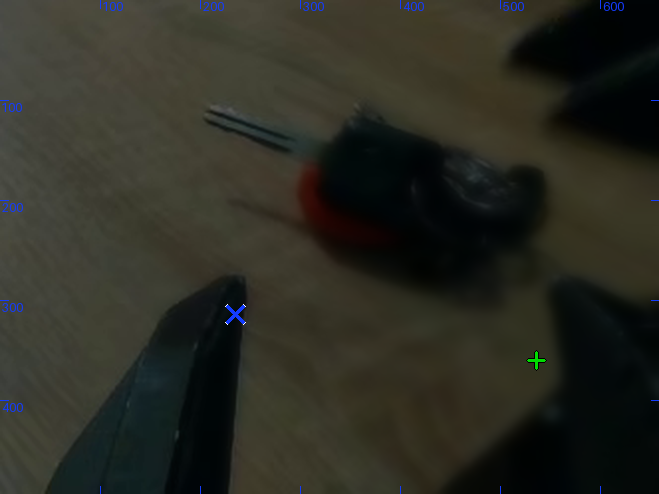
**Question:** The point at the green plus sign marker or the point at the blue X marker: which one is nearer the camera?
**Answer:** point at the blue X marker

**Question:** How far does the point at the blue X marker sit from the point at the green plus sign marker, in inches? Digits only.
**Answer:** 5.5

